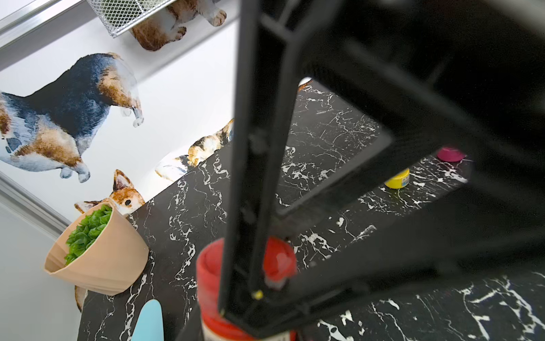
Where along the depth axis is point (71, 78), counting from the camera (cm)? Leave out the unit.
45.9
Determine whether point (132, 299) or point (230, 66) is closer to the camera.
point (132, 299)
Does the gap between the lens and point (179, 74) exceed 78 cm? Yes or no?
No
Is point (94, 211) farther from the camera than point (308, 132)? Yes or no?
No
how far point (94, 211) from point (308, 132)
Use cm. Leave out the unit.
46.0
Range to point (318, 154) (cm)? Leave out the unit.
47.9
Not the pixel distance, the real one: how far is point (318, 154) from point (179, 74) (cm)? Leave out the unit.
39.7
